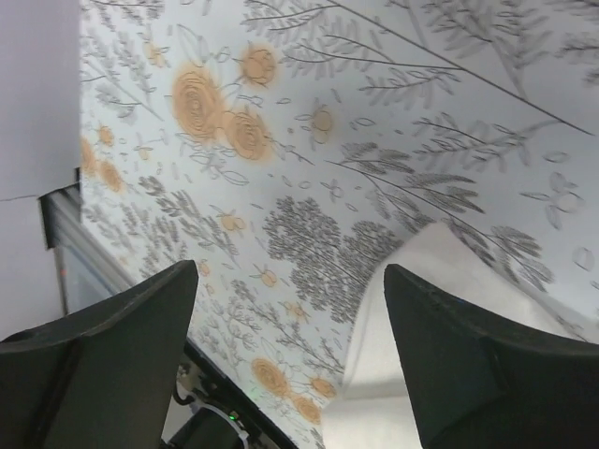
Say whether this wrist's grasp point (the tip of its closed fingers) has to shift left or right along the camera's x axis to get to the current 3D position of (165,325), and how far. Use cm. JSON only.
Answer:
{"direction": "left", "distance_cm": 3.9}

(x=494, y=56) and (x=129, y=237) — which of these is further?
(x=129, y=237)

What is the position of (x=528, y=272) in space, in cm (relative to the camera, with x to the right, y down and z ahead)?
(9.9, 1.9, 15.2)

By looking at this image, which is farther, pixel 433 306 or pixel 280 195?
pixel 280 195

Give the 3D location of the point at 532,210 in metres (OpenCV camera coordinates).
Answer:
(0.094, -0.007, 0.142)

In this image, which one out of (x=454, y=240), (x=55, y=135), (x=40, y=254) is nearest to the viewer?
(x=454, y=240)

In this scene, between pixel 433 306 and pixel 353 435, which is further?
pixel 353 435

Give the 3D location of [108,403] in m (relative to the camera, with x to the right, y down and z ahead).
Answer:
(-0.042, 0.040, 0.083)

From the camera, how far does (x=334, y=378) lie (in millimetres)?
256

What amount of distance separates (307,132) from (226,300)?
16.3cm

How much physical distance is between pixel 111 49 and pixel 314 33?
6.30 inches

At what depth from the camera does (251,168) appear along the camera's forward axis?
219mm

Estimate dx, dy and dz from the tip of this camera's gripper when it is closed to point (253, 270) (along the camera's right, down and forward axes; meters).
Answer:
(-0.026, 0.012, 0.110)

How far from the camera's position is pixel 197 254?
0.291 metres

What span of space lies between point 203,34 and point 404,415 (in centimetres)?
25.3

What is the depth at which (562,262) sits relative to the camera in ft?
0.472

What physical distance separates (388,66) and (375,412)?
0.675 ft

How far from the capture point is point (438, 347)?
0.097m

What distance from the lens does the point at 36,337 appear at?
0.245 feet

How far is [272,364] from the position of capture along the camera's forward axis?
0.968 ft

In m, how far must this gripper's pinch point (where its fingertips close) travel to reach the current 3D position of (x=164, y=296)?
0.051

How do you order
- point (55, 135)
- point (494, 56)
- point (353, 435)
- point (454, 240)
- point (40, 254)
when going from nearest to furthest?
point (494, 56)
point (454, 240)
point (353, 435)
point (55, 135)
point (40, 254)

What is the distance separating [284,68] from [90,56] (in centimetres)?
17.3

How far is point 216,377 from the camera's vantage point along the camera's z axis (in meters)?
0.368

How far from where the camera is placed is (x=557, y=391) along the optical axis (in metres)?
0.053

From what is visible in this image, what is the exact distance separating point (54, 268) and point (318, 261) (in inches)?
17.98

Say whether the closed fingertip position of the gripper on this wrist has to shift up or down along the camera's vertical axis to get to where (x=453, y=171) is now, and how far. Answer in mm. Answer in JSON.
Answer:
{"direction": "up", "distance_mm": 42}
